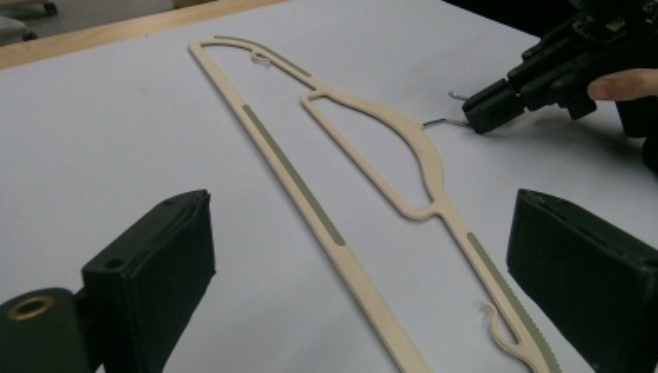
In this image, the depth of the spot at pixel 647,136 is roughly 291 mm.
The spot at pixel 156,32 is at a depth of 412 mm.
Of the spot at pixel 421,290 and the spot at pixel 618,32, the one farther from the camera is the spot at pixel 618,32.
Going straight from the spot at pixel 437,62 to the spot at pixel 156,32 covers 320 mm.
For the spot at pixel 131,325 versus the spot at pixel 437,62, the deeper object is the spot at pixel 437,62.
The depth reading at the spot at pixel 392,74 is 361 mm.
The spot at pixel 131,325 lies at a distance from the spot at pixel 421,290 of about 159 mm.
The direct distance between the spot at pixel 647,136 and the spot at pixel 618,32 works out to 98 mm.
